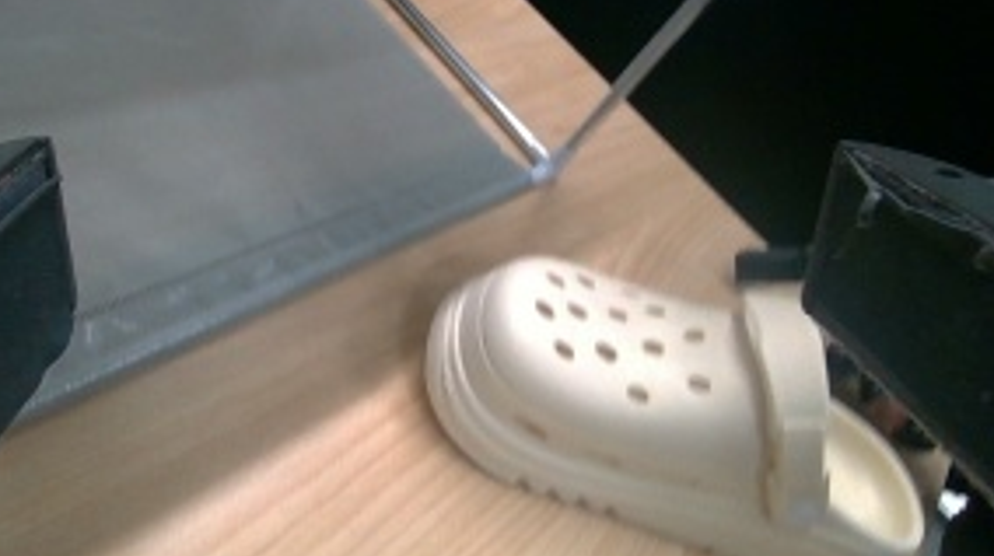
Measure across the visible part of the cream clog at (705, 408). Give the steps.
Actual size ≈ 24.1 cm
Edges: (443, 310), (911, 485)
Size in the image = √((911 - 443)² + (485 - 310)²) = 500 px
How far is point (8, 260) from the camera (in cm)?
7.6
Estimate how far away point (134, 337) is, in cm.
29.8
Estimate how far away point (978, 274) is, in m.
0.07
